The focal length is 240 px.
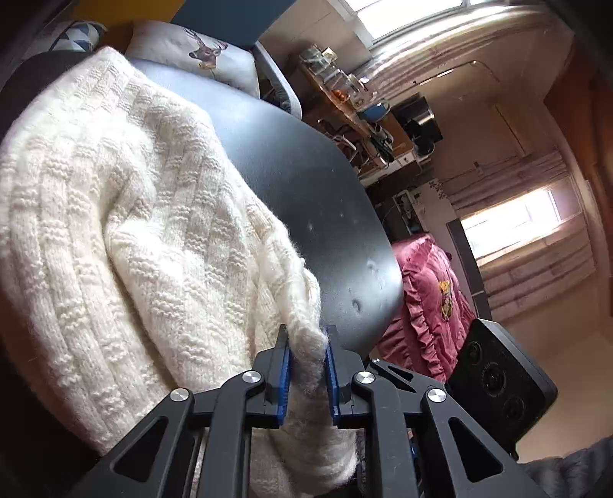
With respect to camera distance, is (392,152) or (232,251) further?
(392,152)

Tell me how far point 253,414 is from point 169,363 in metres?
0.07

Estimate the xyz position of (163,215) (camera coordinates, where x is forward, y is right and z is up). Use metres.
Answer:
(0.146, -0.105, 0.039)

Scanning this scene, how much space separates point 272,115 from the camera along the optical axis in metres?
0.43

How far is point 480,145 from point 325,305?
306.4 cm

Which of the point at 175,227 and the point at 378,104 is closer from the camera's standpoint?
the point at 175,227

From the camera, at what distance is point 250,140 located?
1.100 ft

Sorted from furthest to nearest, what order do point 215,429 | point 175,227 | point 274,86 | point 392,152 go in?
point 392,152 > point 274,86 > point 175,227 > point 215,429

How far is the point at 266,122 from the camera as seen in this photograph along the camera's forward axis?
0.40 m

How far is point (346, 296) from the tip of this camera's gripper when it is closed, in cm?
25.6

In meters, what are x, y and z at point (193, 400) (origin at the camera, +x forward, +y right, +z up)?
(0.068, -0.041, -0.048)

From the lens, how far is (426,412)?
0.06 m

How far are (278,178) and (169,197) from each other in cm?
22.9

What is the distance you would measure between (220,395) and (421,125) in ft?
9.26

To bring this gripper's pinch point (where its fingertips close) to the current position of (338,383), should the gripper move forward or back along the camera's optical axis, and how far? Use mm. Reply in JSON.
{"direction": "back", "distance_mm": 50}

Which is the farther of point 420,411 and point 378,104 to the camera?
point 378,104

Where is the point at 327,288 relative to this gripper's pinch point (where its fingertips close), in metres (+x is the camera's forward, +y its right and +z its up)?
(0.216, 0.031, 0.004)

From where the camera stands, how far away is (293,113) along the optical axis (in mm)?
607

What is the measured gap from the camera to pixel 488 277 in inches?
88.31

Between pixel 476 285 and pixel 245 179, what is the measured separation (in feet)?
9.67

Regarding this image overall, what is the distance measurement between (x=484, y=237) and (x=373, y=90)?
2.15 m

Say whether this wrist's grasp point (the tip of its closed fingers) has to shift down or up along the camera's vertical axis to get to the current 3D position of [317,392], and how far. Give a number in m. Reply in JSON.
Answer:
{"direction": "down", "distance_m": 0.025}

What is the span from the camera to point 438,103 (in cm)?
176.3

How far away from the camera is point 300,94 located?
1222 mm

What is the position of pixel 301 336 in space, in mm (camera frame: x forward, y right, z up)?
(103, -2, -31)

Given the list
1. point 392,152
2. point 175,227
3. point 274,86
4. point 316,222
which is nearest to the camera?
point 175,227

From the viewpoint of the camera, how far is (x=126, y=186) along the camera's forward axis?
0.12 metres
